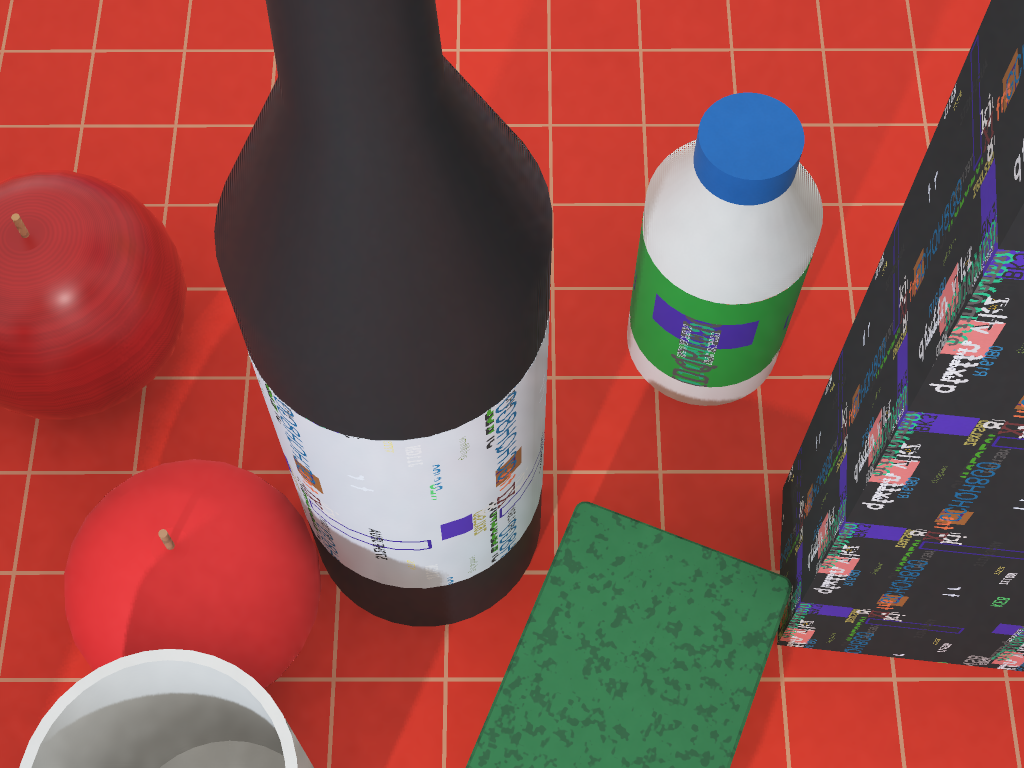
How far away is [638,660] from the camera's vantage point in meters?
0.443

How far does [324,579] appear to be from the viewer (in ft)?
1.621

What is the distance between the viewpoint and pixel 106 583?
42.5cm

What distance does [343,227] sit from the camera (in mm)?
296

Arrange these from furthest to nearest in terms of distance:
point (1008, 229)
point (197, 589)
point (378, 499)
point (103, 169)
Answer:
point (103, 169) > point (197, 589) > point (378, 499) > point (1008, 229)

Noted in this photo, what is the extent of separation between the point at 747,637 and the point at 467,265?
187 millimetres

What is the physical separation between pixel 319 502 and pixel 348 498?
0.022 metres

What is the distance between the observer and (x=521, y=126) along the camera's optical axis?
573mm

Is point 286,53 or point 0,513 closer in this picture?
point 286,53

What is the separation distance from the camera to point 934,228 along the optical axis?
0.314 m

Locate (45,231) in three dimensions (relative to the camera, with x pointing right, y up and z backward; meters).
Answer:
(-0.145, 0.047, -0.464)

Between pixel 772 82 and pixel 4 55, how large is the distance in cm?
30.1

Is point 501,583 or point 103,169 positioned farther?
point 103,169

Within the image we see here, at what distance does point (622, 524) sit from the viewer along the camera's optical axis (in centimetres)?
46.1

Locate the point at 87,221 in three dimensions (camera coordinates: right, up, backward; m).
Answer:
(-0.133, 0.051, -0.469)

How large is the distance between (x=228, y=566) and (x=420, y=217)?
0.166 metres

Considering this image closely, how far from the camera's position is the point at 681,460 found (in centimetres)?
51.2
